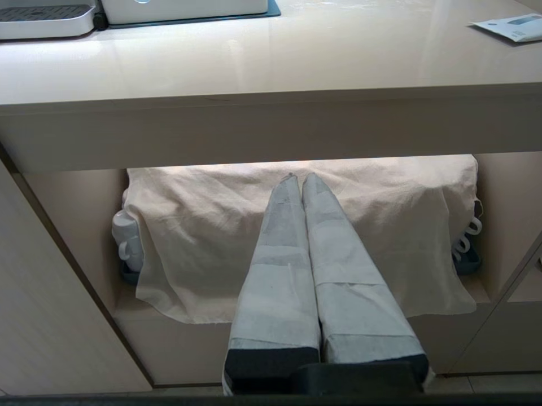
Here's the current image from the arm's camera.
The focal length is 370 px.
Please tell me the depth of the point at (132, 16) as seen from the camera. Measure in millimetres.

around 616 millimetres

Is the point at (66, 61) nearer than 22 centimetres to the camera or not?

no

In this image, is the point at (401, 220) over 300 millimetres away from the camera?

yes

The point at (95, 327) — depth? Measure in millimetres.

around 751 millimetres

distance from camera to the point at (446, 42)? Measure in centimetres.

around 51.7 centimetres

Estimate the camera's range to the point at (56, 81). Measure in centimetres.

around 46.4 centimetres

